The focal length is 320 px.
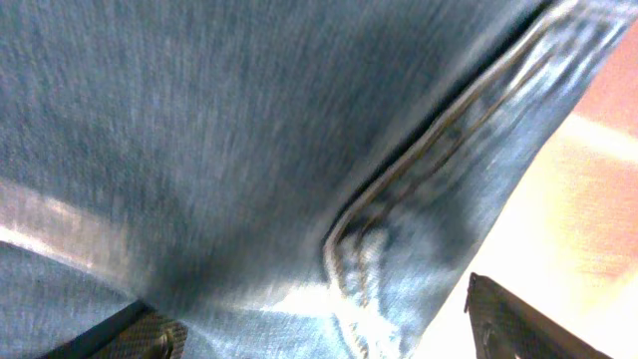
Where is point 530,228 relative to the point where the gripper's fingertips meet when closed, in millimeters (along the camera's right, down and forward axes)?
(119, -7, 82)

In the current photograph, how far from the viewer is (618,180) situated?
16.5cm

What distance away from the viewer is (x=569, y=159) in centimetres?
16.1

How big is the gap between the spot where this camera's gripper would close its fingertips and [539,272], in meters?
0.16

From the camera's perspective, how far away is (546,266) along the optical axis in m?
0.19

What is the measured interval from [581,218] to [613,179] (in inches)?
0.99

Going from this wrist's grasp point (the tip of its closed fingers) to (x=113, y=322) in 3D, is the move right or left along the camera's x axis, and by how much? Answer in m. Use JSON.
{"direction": "left", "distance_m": 0.042}

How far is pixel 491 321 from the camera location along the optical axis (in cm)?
8.1

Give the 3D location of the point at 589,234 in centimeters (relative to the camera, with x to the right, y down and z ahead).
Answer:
(15.2, 3.1, 17.7)

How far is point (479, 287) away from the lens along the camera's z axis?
87 mm

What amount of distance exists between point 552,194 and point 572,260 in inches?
1.87

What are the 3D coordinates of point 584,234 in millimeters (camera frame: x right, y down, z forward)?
(149, 31, 177)

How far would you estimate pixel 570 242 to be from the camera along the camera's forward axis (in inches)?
7.07

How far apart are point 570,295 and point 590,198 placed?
65 millimetres

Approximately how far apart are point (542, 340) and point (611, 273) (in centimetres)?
18.0

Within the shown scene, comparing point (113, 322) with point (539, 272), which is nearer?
point (113, 322)

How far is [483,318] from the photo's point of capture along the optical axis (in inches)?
3.33

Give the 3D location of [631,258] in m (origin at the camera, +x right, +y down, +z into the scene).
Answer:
(0.179, 0.046, 0.182)

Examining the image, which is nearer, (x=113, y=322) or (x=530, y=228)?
(x=113, y=322)

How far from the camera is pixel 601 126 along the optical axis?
0.15 m

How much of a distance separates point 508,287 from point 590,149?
8.9cm

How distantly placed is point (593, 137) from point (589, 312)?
0.381 ft

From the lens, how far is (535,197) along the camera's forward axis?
0.17 m
